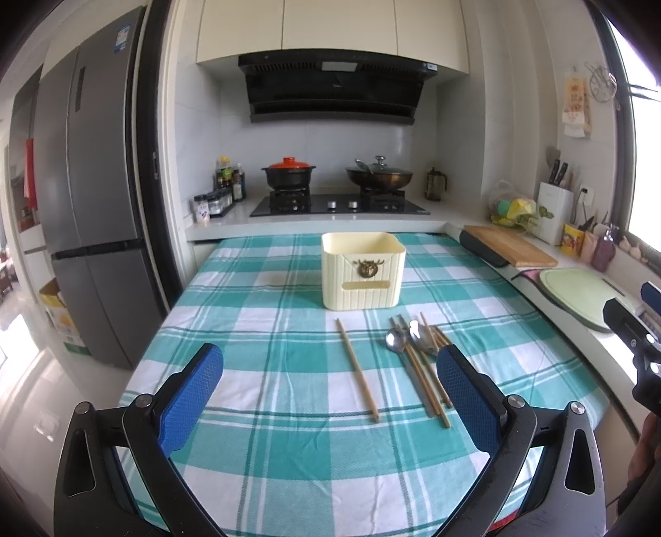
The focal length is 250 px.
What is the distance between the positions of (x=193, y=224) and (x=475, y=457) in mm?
1081

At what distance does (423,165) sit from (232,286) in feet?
4.315

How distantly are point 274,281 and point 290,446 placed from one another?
0.424m

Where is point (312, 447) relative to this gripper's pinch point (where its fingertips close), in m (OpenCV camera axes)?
(-0.019, 0.176, 0.126)

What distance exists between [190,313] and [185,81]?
905 mm

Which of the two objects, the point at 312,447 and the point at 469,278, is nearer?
the point at 312,447

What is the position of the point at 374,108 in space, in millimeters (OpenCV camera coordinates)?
(246, -872, 1129)

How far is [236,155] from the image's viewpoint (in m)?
1.263

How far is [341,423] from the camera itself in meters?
0.291

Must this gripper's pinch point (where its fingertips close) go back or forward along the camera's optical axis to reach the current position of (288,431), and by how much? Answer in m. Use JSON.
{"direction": "forward", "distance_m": 0.146}

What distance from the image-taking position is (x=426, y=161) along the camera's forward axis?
136.2 cm

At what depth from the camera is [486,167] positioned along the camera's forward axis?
92.2 cm

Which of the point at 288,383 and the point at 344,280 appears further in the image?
the point at 344,280

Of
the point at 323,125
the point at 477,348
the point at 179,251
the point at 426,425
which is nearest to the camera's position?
the point at 426,425

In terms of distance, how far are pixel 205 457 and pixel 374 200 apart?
1.103 m

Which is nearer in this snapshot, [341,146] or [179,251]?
[179,251]

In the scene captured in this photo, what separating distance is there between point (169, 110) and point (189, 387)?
0.943m

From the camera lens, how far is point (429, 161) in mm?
1364

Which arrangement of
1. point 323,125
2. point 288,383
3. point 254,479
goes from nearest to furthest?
1. point 254,479
2. point 288,383
3. point 323,125

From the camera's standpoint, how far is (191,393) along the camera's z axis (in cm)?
7.9

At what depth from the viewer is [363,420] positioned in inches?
11.57

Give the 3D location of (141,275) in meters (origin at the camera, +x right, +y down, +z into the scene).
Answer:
(-0.777, 0.009, 0.856)

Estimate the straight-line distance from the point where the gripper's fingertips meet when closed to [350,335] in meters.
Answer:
0.334

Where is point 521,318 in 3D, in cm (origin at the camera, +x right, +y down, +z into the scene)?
(44.9, 10.4, 46.0)

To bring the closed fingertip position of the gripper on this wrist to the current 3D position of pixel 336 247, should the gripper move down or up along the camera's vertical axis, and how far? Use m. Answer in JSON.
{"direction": "up", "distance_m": 0.095}

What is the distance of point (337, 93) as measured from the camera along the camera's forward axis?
1035 millimetres

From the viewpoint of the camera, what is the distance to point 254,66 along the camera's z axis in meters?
0.806
